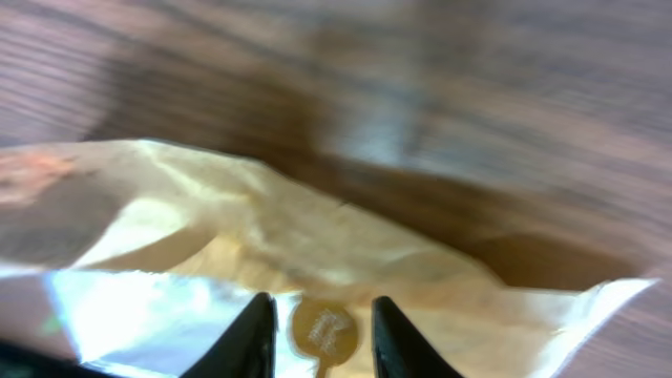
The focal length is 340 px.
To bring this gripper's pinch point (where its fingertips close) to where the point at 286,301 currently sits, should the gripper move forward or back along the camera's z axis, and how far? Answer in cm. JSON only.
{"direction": "forward", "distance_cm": 3.5}

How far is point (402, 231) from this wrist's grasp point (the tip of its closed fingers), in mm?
42

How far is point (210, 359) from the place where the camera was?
0.062 meters

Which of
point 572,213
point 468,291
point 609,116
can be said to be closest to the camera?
point 609,116

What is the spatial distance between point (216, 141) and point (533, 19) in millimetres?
99

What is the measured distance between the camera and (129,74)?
109mm

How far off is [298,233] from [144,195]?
0.189ft

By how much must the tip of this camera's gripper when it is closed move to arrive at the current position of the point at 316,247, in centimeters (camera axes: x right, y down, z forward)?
(-0.6, -1.3, 2.9)

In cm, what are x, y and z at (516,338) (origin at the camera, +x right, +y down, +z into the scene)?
(7.2, 6.0, 13.3)

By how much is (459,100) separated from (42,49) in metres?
0.133

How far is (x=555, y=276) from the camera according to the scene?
0.407ft

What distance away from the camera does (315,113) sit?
0.104 m

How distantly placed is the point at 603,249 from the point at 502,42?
0.264ft

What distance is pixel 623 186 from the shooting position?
0.097 metres

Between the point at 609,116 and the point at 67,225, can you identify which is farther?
the point at 67,225

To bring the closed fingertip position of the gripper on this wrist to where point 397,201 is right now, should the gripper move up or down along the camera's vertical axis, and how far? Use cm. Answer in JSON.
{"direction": "up", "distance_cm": 3.0}

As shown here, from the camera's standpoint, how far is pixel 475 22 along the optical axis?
80 millimetres

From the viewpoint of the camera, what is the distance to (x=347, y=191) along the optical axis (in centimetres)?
12.1

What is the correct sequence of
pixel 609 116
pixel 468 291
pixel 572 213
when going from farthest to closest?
pixel 468 291 > pixel 572 213 > pixel 609 116

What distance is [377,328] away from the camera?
0.089 meters

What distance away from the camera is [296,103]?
103mm

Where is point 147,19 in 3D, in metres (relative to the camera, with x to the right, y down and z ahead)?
(-0.053, -0.048, 0.096)

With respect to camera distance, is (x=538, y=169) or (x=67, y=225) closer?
(x=538, y=169)

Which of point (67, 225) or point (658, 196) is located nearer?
point (658, 196)

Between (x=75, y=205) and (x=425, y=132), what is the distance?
0.427ft

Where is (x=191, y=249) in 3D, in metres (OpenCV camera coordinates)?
(-0.054, 0.024, 0.129)

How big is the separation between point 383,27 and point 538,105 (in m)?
0.045
